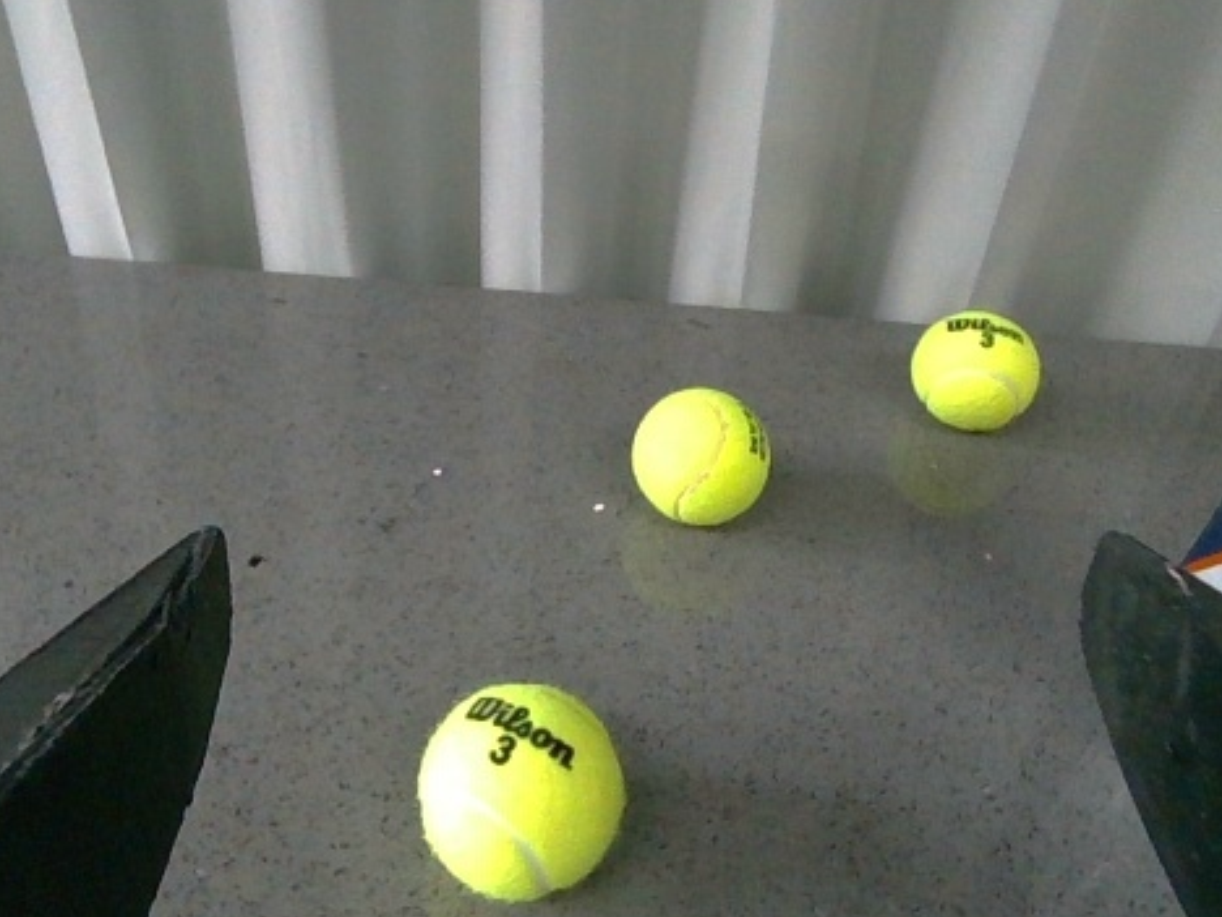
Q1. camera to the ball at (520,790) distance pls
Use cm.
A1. Somewhere near 32.5 centimetres.

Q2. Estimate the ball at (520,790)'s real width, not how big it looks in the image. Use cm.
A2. Somewhere near 6.9 centimetres.

